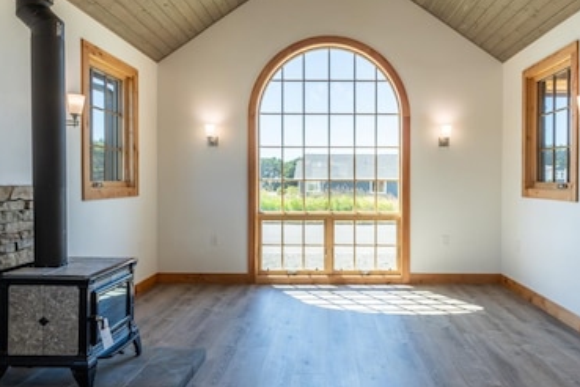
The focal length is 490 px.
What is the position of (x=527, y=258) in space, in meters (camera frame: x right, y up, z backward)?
(2.63, -0.72, -5.22)

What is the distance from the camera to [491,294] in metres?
5.40

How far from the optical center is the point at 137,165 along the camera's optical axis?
5734 mm

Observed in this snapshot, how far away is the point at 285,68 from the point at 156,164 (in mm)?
2004

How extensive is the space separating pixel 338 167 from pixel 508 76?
2371 millimetres

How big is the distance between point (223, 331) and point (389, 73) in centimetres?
364

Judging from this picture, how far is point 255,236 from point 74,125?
2.56m

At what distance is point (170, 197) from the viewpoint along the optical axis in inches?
248

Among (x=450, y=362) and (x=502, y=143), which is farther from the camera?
(x=502, y=143)

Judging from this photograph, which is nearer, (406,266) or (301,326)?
(301,326)

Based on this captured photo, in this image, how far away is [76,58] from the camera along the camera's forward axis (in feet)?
14.6

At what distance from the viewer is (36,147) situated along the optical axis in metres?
3.16

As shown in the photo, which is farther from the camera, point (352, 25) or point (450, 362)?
point (352, 25)

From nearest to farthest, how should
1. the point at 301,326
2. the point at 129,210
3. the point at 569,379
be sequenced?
the point at 569,379 → the point at 301,326 → the point at 129,210

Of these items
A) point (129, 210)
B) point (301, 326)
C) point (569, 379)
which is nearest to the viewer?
point (569, 379)

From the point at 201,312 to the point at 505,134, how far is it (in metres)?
4.07

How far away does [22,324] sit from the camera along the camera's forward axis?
115 inches

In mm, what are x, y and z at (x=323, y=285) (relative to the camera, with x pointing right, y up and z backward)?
(427, -1125, -6073)

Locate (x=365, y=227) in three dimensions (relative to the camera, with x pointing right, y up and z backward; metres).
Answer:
(0.98, -0.43, -6.22)

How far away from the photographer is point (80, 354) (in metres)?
2.89

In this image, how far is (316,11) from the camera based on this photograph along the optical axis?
6.06 meters

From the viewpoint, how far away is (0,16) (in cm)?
341

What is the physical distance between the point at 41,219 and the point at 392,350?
2.60m
